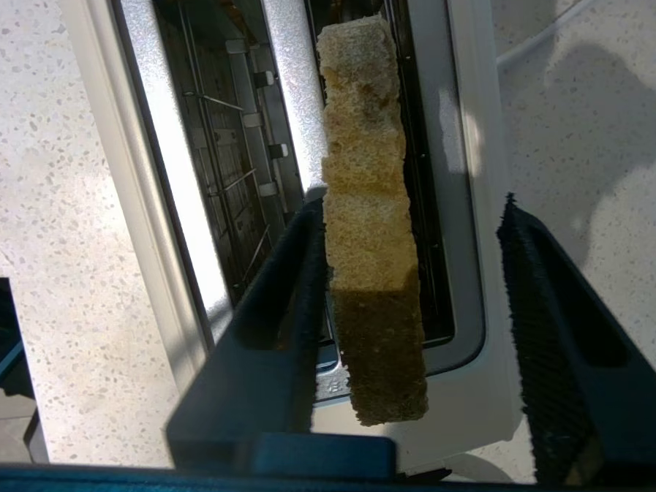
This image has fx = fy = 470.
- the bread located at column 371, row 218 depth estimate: 9.1 cm
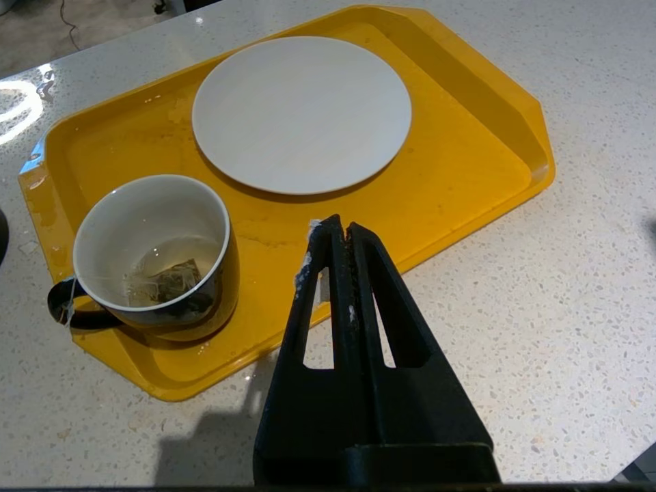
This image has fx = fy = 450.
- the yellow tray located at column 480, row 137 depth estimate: 43.0 cm
